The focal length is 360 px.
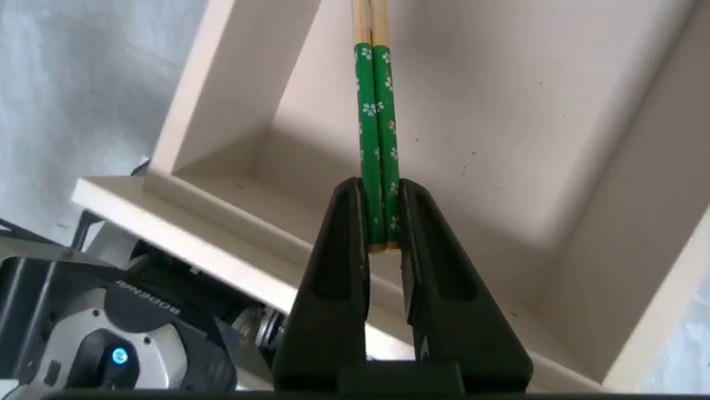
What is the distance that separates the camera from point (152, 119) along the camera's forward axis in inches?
31.62

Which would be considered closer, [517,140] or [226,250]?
[226,250]

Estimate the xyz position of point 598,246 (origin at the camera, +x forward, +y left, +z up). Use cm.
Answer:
(28.0, -19.0, -3.7)

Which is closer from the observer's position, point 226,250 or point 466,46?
point 226,250

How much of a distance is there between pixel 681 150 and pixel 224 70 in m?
0.31

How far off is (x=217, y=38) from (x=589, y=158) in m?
0.33

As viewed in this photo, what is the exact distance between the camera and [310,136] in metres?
0.38

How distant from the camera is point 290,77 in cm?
37.0

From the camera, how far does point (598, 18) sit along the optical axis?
1.033ft

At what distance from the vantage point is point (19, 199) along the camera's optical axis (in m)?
0.92

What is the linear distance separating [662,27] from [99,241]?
2.518ft

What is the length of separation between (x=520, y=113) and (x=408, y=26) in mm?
135

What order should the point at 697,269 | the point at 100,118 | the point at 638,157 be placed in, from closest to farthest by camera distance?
1. the point at 697,269
2. the point at 638,157
3. the point at 100,118

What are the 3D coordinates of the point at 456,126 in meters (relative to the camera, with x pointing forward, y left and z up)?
(0.354, -0.100, 0.071)

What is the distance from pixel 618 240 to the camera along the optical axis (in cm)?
25.8

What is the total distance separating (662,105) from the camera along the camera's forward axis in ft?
0.91

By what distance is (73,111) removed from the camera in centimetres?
84.3

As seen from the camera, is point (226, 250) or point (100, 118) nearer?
point (226, 250)

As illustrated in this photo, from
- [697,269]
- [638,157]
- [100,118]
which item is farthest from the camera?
[100,118]

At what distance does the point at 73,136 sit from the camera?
33.64 inches

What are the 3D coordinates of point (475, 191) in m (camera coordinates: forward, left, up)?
(0.359, -0.121, 0.007)

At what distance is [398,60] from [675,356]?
0.78 metres

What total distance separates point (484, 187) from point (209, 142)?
0.836ft
